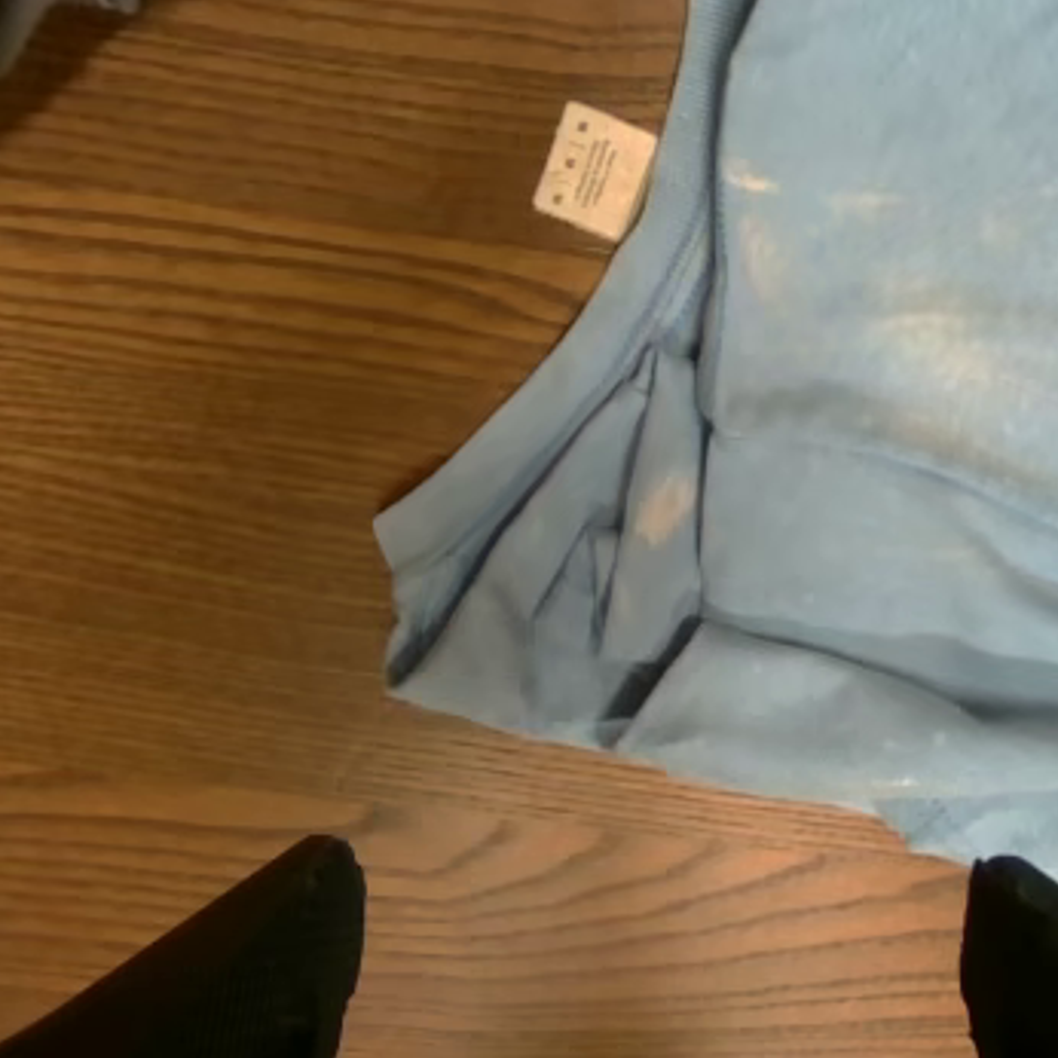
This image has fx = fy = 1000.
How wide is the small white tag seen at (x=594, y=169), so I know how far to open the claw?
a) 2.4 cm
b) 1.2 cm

a) 2.4 cm

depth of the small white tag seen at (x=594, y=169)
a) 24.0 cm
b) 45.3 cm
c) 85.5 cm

a) 24.0 cm

